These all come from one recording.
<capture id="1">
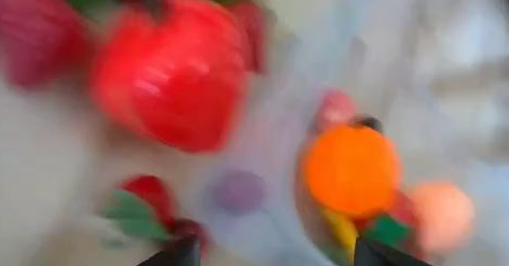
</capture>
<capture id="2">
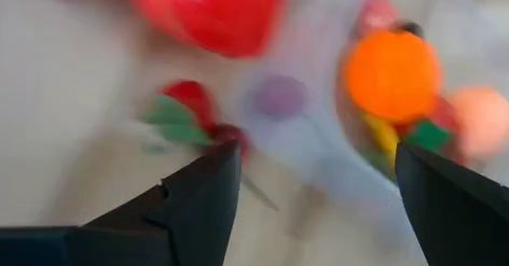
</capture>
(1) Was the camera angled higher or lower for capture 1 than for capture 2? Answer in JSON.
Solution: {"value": "higher"}
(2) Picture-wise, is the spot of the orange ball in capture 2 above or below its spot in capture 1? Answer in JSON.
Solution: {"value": "above"}
